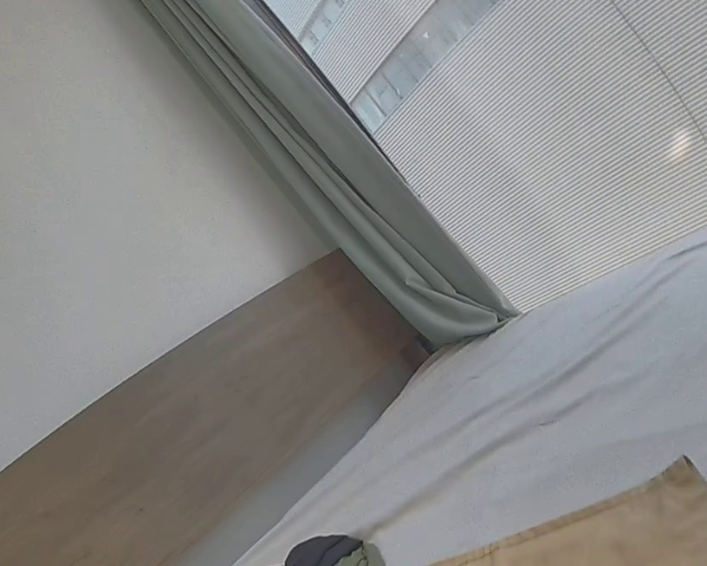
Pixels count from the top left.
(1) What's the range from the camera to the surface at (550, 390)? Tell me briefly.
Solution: 0.655 m or so.
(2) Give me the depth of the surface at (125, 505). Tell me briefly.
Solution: Approximately 0.856 m.
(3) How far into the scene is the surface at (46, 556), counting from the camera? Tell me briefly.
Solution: Close to 0.725 m.
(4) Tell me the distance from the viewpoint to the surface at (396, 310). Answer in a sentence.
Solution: The camera is 1.507 m from the surface at (396, 310).
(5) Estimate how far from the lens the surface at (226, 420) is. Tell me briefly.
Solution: About 1.068 m from the camera.
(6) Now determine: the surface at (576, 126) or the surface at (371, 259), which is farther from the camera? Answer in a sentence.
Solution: The farther one is the surface at (371, 259).
